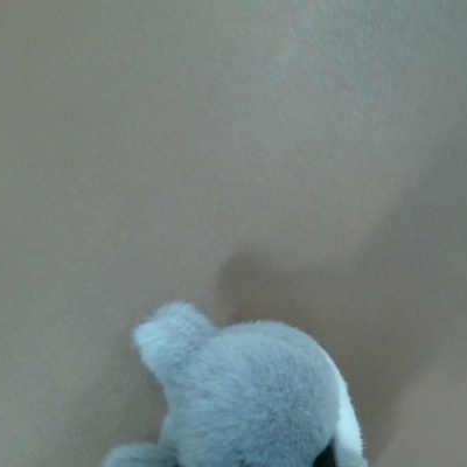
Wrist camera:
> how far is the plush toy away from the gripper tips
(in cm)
roughly 4.9 cm
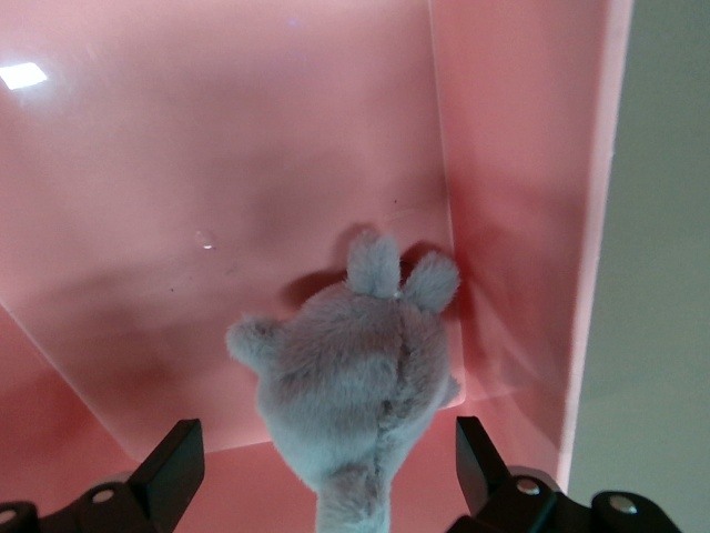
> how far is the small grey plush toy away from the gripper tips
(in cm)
roughly 2.0 cm
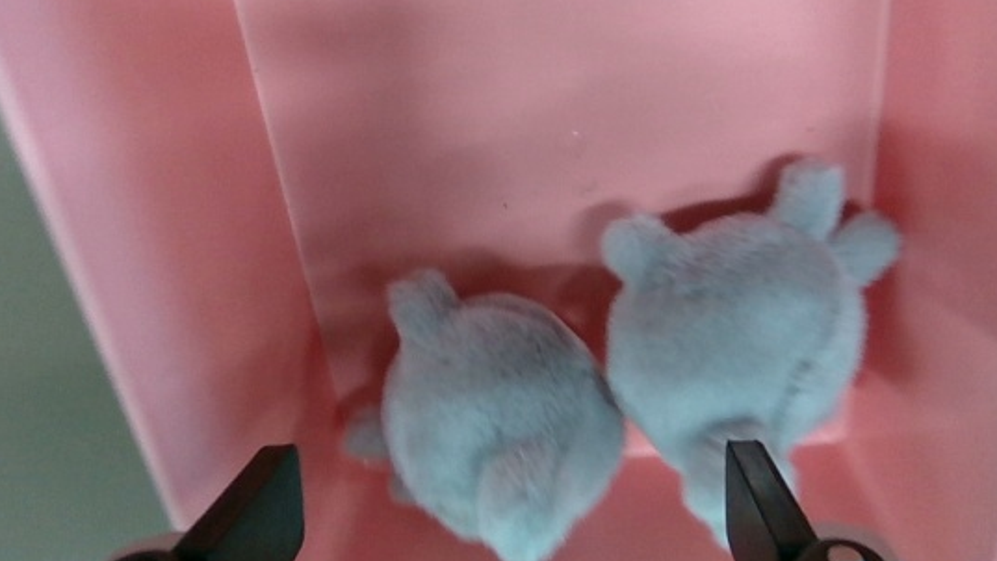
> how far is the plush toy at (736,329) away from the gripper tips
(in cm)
roughly 8.6 cm
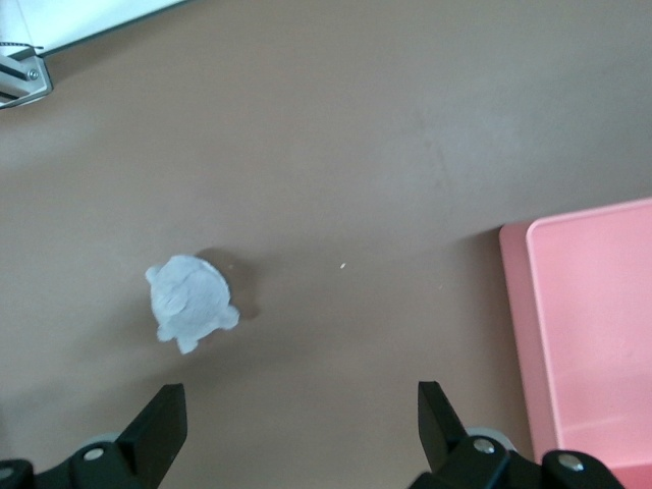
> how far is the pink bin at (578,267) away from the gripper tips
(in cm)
roughly 39.5 cm
